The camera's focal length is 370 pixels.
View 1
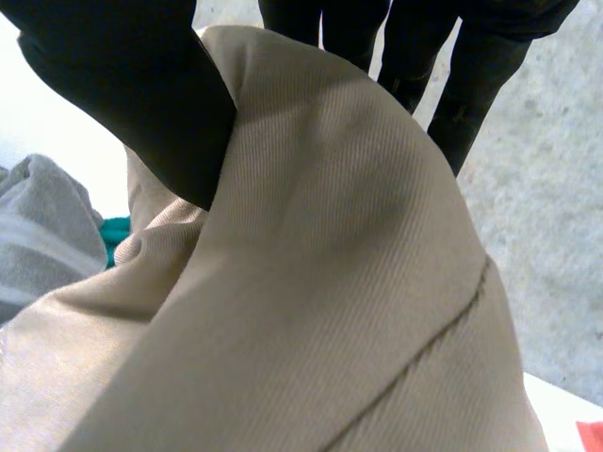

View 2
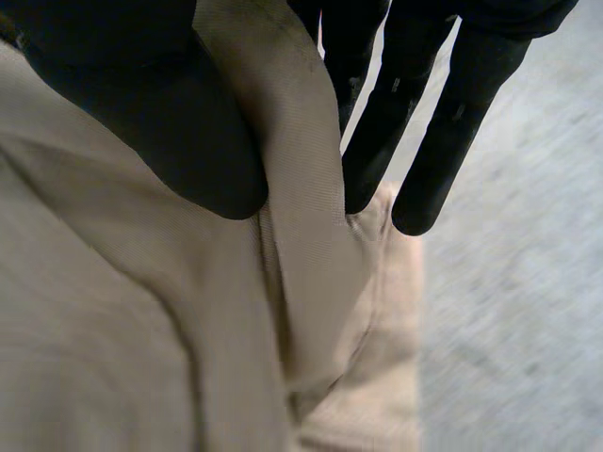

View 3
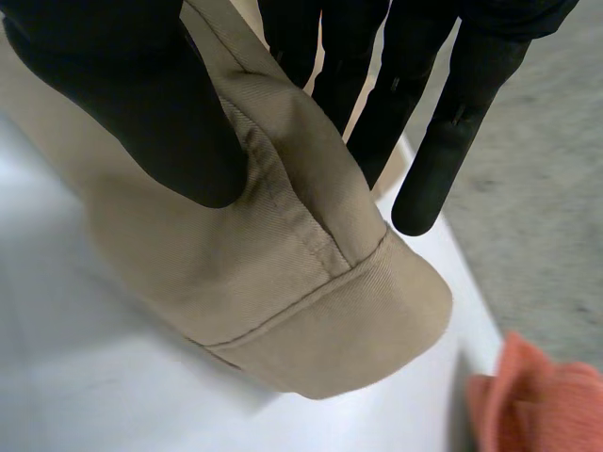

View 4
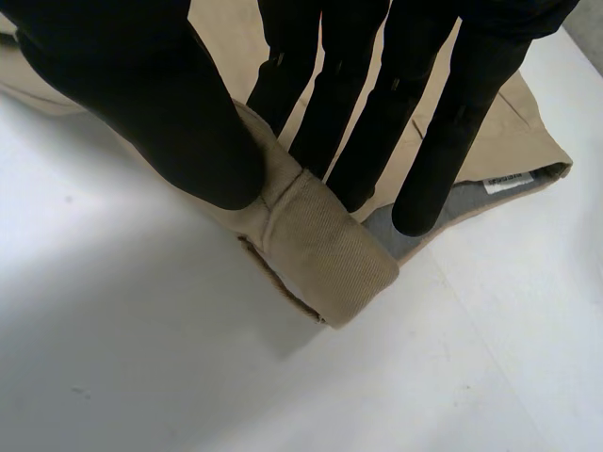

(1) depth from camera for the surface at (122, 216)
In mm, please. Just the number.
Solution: 167
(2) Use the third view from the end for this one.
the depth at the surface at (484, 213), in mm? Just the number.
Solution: 523
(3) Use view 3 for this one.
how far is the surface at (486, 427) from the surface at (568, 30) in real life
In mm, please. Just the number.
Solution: 474
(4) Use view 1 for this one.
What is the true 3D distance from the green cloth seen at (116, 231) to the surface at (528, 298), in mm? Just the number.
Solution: 674
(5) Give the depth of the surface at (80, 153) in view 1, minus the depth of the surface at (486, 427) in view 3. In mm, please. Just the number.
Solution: 587
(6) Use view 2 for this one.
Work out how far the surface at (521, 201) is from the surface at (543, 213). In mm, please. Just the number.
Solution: 33
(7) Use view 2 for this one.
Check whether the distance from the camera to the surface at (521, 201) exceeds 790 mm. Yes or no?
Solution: no
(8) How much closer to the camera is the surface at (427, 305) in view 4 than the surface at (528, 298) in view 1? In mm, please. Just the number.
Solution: 365
